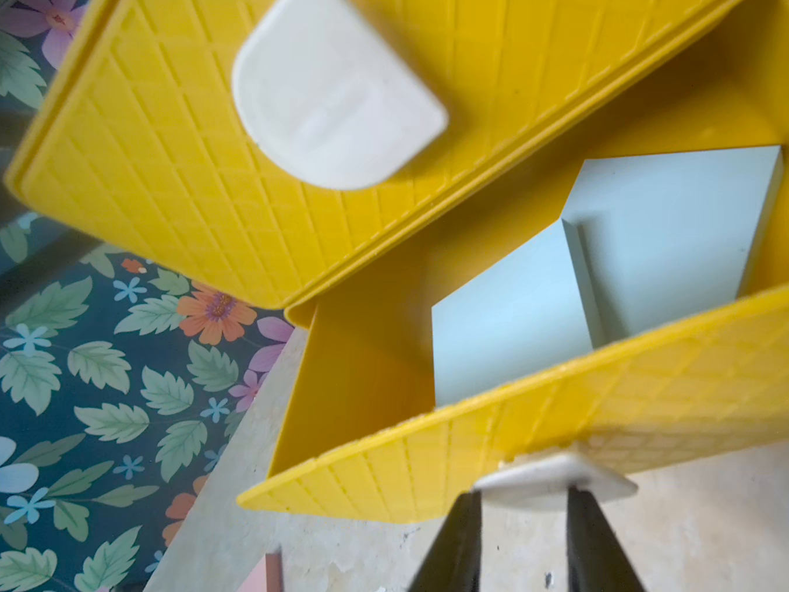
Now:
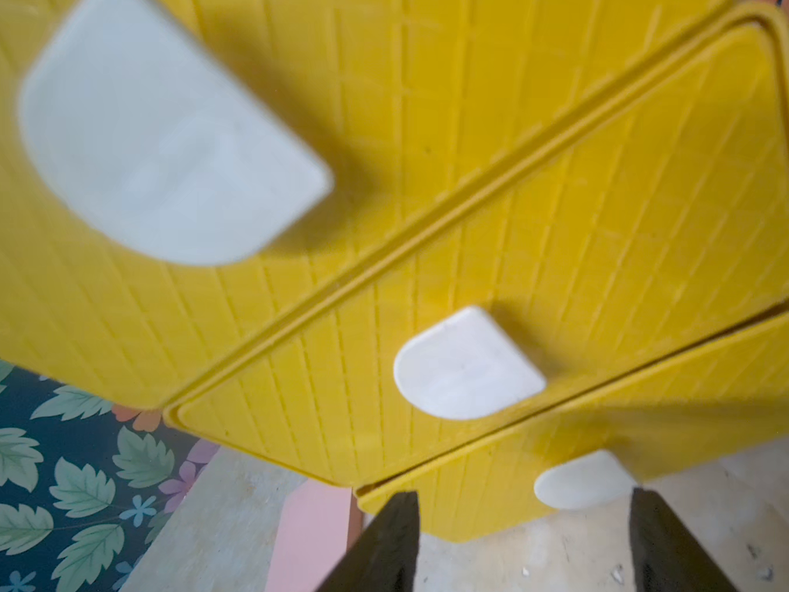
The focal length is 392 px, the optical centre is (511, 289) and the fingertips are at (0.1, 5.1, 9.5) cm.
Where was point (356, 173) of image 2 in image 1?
[458, 112]
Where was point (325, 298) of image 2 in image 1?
[422, 215]
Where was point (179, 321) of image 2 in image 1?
[307, 236]
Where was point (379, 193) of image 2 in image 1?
[474, 128]
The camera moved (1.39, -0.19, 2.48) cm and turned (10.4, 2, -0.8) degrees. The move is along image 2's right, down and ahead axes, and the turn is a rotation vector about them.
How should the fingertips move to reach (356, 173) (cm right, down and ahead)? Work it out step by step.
Match in image 1: (458, 112)
Lens distortion: small
Corrected for the turn = (458, 112) rotated by (-10.4, -2, 0.8) degrees = (450, 191)
Shift in x = 450 − 356 = 94 px
Pixels from centre = 450 − 511 = -61 px
Depth = (focal length × move right − pixels from centre × move ahead) ÷ shift = (392 × 1.39 − (-61) × 2.48) ÷ 94 = (544.88 − (-151.28)) ÷ 94 = 696.16 ÷ 94 = 7.4 cm
Right of the camera = (x − centre x) × depth ÷ focal length = (356 − 511) × 7.4 ÷ 392 = -2.9 cm
Down from the camera = (y − centre y) × depth ÷ focal length = (173 − 289) × 7.4 ÷ 392 = -2.2 cm
From the fingertips = (right, down, depth) − fingertips = (-2.9, -2.2, 7.4) − (0.1, 5.1, 9.5) = (-3.0, -7.3, -2.1) cm
Between the fingers? no
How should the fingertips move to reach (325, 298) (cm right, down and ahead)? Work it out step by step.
Match in image 1: (422, 215)
Lens distortion: small
Corrected for the turn = (422, 215) rotated by (-10.4, -2, 0.8) degrees = (410, 285)
Shift in x = 410 − 325 = 85 px
Pixels from centre = 410 − 511 = -101 px
Depth = (focal length × move right − pixels from centre × move ahead) ÷ shift = (392 × 1.39 − (-101) × 2.48) ÷ 85 = (544.88 − (-250.48)) ÷ 85 = 795.36 ÷ 85 = 9.4 cm
Right of the camera = (x − centre x) × depth ÷ focal length = (325 − 511) × 9.4 ÷ 392 = -4.5 cm
Down from the camera = (y − centre y) × depth ÷ focal length = (298 − 289) × 9.4 ÷ 392 = 0.2 cm
From the fingertips = (right, down, depth) − fingertips = (-4.5, 0.2, 9.4) − (0.1, 5.1, 9.5) = (-4.6, -4.9, -0.1) cm
Between the fingers? no
